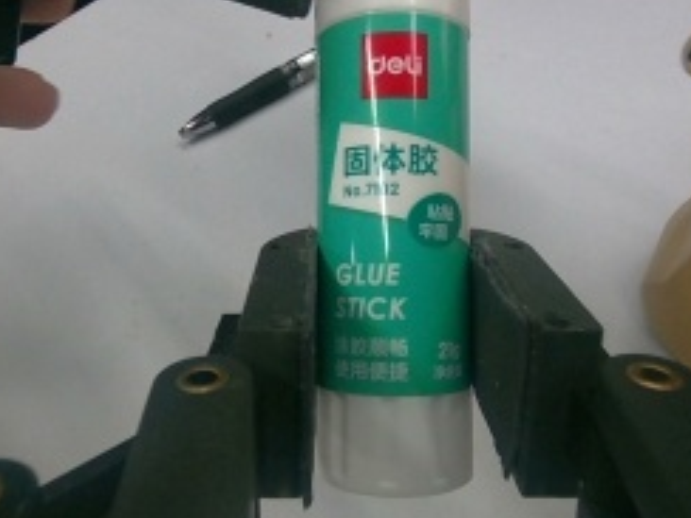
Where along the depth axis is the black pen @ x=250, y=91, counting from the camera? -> 272 mm
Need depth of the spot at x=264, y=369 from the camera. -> 66 mm
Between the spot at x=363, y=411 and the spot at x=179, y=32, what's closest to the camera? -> The spot at x=363, y=411
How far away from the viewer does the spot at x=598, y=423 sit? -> 65 mm
